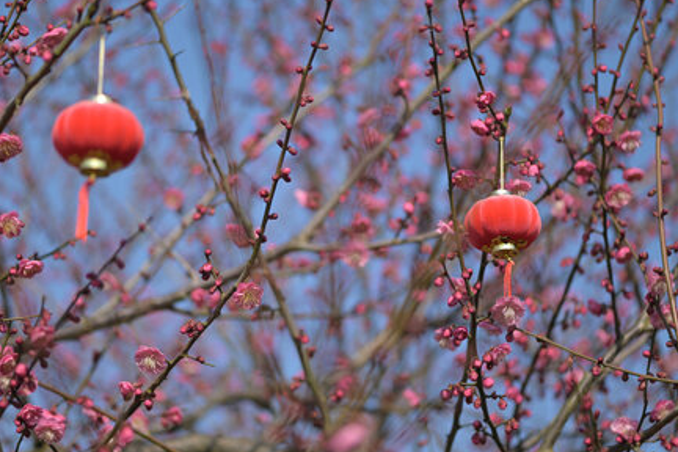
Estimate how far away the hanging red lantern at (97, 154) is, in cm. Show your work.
Endpoints: (143, 128), (74, 237)
Actual size ≈ 30.7 cm
Size in pixels = √((143 - 74)² + (237 - 128)²) = 129 px
Focal length ≈ 1870 px
Distance from the camera = focal length · actual size / size in pixels = 1870 · 30.7 / 129 = 445.0 cm
